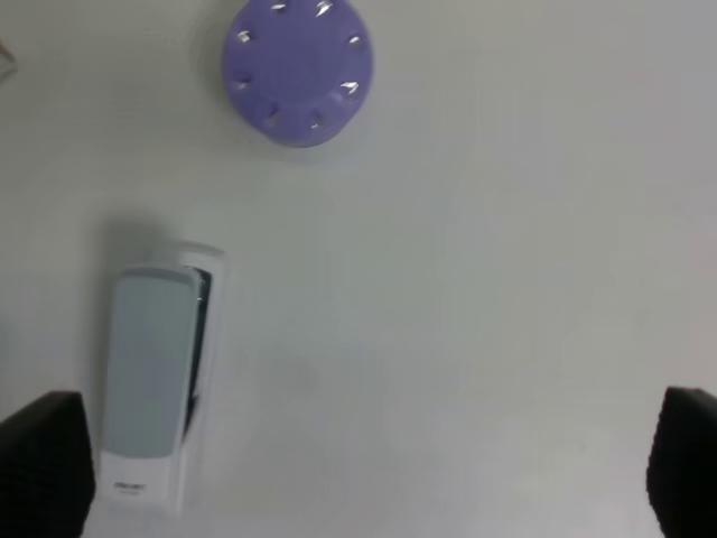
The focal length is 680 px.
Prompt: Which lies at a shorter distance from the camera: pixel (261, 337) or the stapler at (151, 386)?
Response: stapler at (151, 386)

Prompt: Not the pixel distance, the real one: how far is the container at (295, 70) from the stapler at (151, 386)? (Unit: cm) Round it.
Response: 17

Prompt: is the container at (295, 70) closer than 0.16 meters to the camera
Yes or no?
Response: no

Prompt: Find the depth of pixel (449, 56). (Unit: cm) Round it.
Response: 40

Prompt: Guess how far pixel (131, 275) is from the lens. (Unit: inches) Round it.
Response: 12

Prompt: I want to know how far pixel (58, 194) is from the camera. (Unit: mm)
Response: 387

